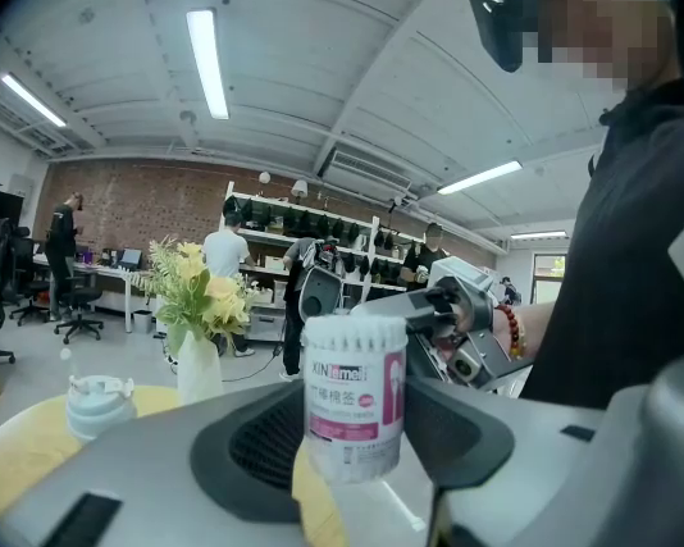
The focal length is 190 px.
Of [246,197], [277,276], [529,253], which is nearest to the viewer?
[246,197]

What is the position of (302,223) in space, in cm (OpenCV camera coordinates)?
(-50.1, -64.3, 243.1)

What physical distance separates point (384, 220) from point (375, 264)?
116.1 centimetres

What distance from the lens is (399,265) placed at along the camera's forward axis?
2.969 metres

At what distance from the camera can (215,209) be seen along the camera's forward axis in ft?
8.506

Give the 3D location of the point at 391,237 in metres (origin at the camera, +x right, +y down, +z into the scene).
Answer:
(0.745, -0.551, 2.864)

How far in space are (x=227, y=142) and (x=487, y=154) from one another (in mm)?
3763

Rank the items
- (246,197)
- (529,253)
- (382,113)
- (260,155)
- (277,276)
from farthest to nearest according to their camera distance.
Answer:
(529,253) → (260,155) → (277,276) → (246,197) → (382,113)

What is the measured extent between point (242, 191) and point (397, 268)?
2701mm

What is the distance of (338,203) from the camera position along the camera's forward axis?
127.44 inches

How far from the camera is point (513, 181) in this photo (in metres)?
2.203

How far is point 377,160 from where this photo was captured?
2605mm

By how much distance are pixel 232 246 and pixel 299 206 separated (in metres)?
0.975

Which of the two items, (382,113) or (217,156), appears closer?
(382,113)

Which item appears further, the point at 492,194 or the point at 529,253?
the point at 529,253

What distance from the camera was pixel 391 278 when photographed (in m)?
2.943

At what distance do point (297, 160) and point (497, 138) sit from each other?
2906 millimetres

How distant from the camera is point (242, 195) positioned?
7.051 feet

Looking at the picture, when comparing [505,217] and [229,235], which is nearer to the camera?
[229,235]

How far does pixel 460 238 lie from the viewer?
4333mm

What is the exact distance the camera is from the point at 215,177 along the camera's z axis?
2.568 meters

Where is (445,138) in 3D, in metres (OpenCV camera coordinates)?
(1.236, -1.671, 1.943)

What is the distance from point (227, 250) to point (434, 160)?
2.898 meters
